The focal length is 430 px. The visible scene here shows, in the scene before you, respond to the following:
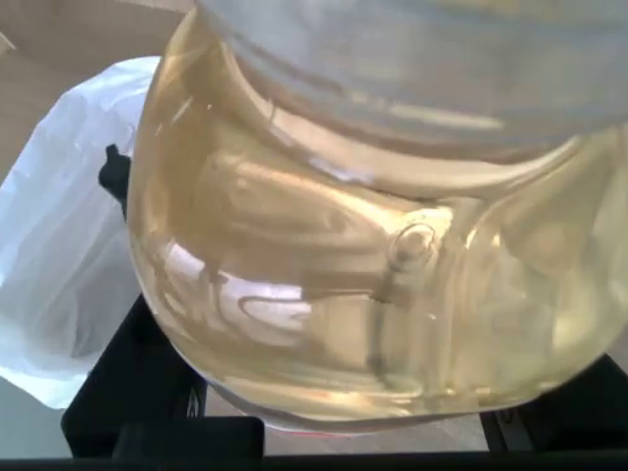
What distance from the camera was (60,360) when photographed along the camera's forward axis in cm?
37.1

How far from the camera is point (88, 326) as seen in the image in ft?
1.334

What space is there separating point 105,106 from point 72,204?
0.306ft

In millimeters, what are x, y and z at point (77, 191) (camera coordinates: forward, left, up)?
(377, 215, 40)

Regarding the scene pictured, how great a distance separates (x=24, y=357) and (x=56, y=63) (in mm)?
529

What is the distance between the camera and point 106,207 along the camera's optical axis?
1.343 feet

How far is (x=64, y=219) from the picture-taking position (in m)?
0.370

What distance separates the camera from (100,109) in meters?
0.371

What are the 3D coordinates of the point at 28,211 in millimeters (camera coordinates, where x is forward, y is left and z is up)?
(350, 244, 21)

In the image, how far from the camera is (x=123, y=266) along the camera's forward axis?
16.92 inches

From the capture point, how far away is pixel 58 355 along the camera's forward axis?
383 millimetres

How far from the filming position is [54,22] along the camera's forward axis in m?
0.684

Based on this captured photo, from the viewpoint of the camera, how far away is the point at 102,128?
381 millimetres

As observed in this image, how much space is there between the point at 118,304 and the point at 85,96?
0.647 feet

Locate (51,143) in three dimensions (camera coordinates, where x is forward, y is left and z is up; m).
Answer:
(0.361, 0.231, 0.081)

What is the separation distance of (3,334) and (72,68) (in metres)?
0.471

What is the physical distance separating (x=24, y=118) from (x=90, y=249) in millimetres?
346
